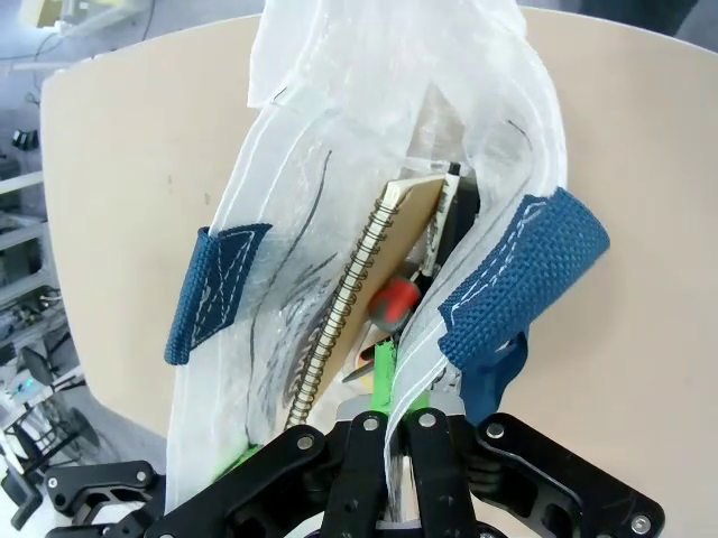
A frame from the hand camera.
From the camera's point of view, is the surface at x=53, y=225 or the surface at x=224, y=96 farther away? The surface at x=53, y=225.
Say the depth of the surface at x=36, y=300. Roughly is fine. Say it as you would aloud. Seventy-four inches.
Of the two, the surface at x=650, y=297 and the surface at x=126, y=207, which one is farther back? The surface at x=126, y=207.
